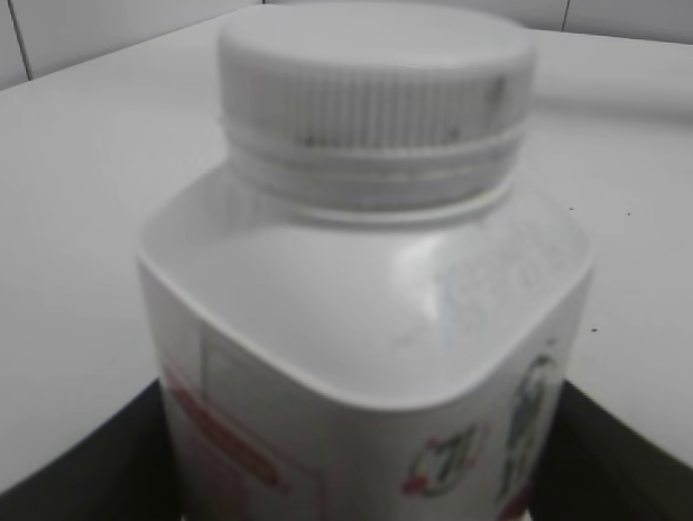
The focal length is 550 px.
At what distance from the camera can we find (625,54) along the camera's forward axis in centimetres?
62.0

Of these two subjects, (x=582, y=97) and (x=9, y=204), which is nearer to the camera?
(x=9, y=204)

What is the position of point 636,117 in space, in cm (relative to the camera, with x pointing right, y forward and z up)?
(24.8, 47.4, 12.3)

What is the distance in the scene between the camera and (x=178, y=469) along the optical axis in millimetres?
101

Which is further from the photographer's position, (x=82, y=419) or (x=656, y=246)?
(x=656, y=246)

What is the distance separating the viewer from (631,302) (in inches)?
10.99

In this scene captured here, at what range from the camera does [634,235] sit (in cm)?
32.8

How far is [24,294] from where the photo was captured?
26.9cm

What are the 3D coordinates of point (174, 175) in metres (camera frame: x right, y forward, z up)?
(-0.115, 0.367, 0.057)

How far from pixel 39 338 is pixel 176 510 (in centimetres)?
17.7

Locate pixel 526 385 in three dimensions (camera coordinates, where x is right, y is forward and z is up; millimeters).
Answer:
(35, 110, -25)

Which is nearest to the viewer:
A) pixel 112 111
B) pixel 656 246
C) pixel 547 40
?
pixel 656 246

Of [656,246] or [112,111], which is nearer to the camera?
[656,246]

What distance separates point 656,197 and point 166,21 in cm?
55.8

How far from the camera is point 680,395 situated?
9.17 inches

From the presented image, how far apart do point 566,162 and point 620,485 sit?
36.0 centimetres

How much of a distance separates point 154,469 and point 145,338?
16.5cm

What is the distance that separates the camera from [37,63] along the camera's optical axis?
49.8 centimetres

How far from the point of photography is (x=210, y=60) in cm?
56.2

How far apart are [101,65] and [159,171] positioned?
23.7 centimetres

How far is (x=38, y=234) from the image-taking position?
309 millimetres

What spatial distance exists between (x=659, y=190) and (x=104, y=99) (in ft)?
1.43

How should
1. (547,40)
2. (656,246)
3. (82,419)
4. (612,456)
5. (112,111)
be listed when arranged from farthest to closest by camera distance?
1. (547,40)
2. (112,111)
3. (656,246)
4. (82,419)
5. (612,456)
